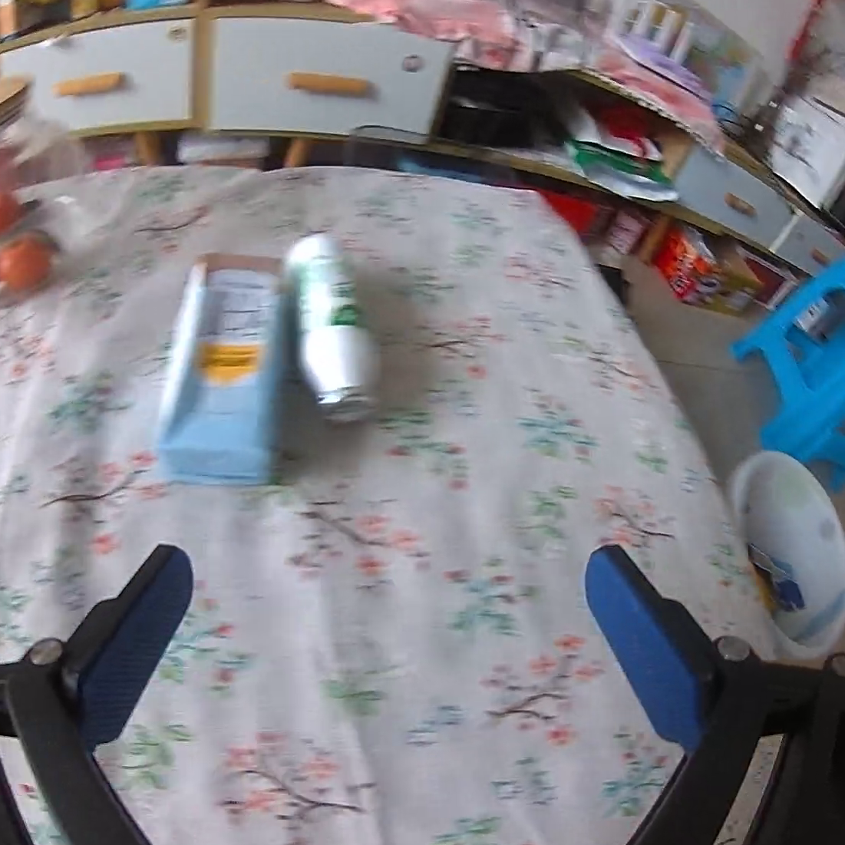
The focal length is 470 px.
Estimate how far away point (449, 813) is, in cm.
13.8
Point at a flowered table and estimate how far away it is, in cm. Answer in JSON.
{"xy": [443, 780], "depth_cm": 14.6}
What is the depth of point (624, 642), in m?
0.084
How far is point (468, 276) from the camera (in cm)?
31.5
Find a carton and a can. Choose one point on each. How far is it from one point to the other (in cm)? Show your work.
Carton: at (225, 381), depth ≈ 19.1 cm
Can: at (332, 328), depth ≈ 22.0 cm
Gap across the image ≈ 5.1 cm
Depth gap = 22.0 − 19.1 = 2.9 cm
Total distance = √(gap across the image² + depth gap²) = √(5.1² + 2.9²) = 5.9 cm
